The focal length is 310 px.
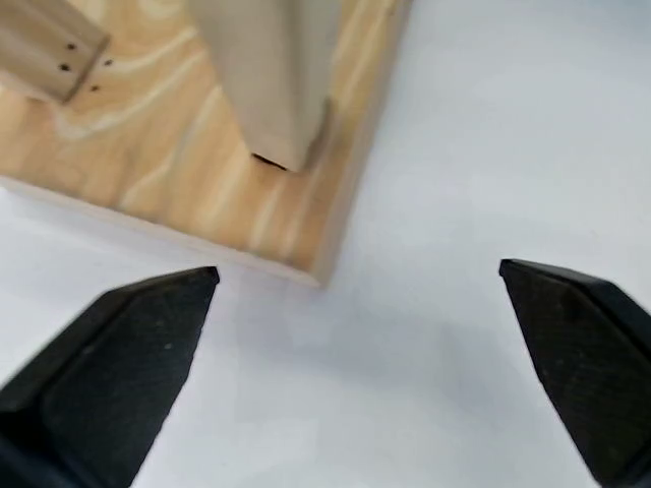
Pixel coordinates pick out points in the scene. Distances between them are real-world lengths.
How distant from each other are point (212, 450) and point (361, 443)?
0.184 ft

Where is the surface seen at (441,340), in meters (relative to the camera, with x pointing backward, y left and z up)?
(-0.129, -0.041, -0.034)

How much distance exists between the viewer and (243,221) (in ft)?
0.436

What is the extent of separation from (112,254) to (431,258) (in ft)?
0.459

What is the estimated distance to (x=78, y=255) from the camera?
0.442 ft

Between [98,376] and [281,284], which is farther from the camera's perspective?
[281,284]

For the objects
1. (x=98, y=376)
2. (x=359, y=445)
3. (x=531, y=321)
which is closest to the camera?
(x=98, y=376)

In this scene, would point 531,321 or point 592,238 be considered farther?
point 592,238

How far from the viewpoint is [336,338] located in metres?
0.129

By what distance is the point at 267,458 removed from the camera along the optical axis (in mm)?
116

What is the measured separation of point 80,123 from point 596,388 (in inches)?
8.49

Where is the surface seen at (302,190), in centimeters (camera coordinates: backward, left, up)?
(-13.7, 1.9, 3.1)

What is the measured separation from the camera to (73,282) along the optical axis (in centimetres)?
13.2

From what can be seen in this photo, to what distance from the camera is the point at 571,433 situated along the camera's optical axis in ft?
0.227

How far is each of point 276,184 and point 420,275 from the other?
0.249ft

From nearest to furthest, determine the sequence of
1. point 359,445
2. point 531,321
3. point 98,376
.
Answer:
point 98,376 < point 531,321 < point 359,445

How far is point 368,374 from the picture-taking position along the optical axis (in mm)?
125

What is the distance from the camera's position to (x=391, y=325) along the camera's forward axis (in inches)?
5.14

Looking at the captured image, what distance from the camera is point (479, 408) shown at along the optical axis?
0.121 metres

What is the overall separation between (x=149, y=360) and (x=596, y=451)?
97 mm

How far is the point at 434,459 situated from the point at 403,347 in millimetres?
42

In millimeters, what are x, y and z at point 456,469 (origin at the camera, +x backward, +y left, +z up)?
(-116, -42, -79)
